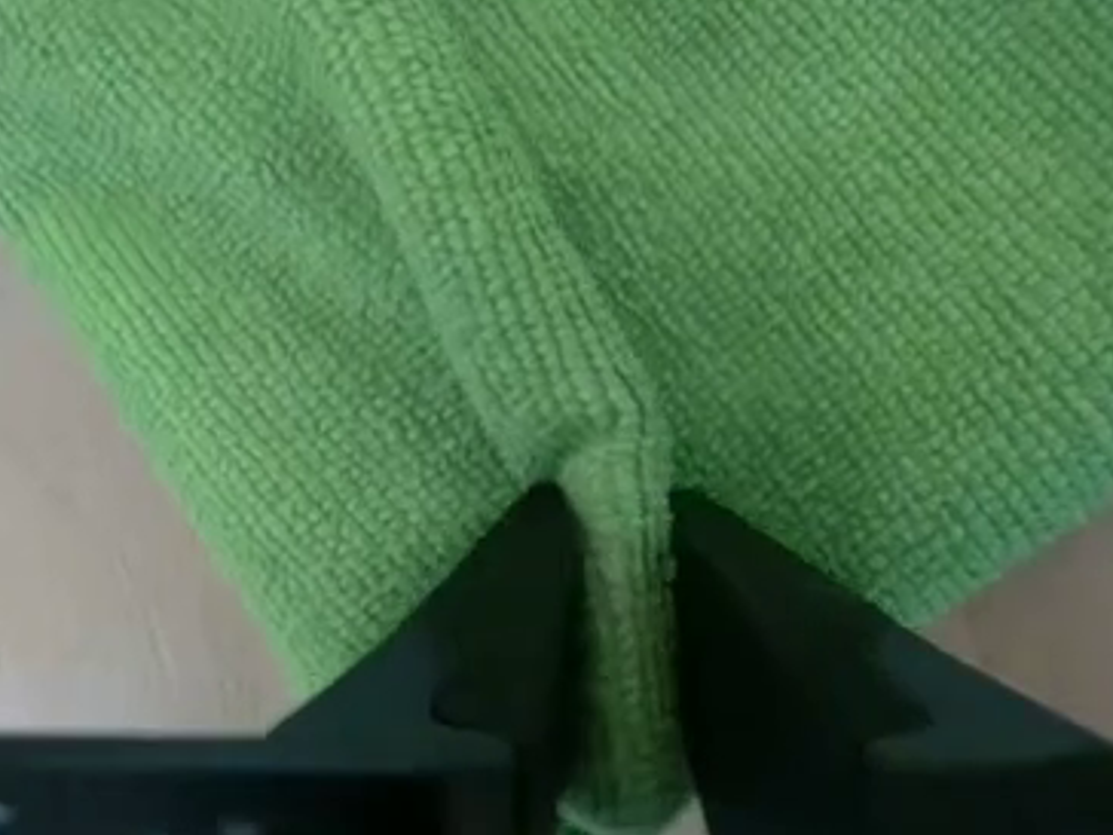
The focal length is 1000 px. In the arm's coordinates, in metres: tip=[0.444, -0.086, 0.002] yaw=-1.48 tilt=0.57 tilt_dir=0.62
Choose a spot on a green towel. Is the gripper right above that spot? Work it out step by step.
Green towel: at (610, 469)
Going straight down, the gripper lands at: (603, 563)
Offset right in the image ≈ 0.003 m
Offset up in the image ≈ 0.010 m
Image right, in the arm's axes = (cos(yaw), sin(yaw)) = (cos(-1.48), sin(-1.48)) = (0.091, -0.996)
Image up, in the arm's axes = (-sin(yaw), cos(yaw)) = (0.996, 0.091)
Move = offset right * image right + offset up * image up = 0.003 * (0.091, -0.996) + 0.010 * (0.996, 0.091) = (0.010, -0.002) m
New position = tip + move = (0.444, -0.086) + (0.010, -0.002) = (0.454, -0.088) m
Length of the move = sqrt(0.010^2 + (-0.002)^2) = 0.010 m
Lined up (within 0.02 m)? 0.010 < 0.02, so yes
